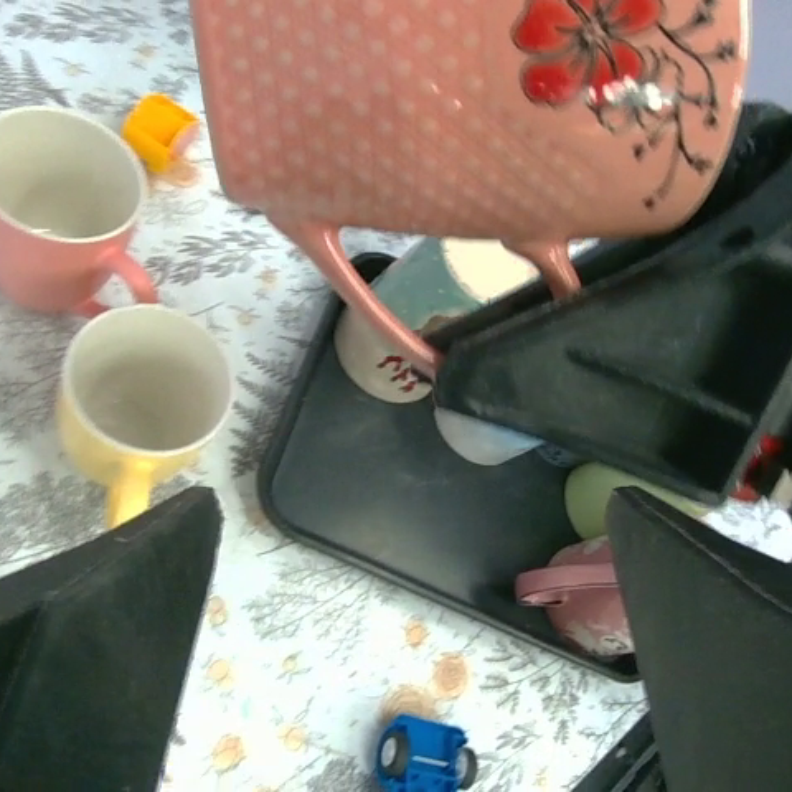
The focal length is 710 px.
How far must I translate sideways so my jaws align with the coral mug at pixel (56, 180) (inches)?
8.3 inches left

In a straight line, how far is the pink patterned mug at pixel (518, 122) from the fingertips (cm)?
7.6 centimeters

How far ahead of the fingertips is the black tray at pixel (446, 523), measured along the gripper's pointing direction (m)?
0.186 meters

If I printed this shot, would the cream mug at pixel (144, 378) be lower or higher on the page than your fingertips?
higher

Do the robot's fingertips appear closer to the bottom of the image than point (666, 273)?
yes

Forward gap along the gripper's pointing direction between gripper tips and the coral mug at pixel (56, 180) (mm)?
275 millimeters

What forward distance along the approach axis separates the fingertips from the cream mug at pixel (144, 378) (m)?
0.192 meters

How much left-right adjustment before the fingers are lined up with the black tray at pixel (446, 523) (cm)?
1.6 centimeters right

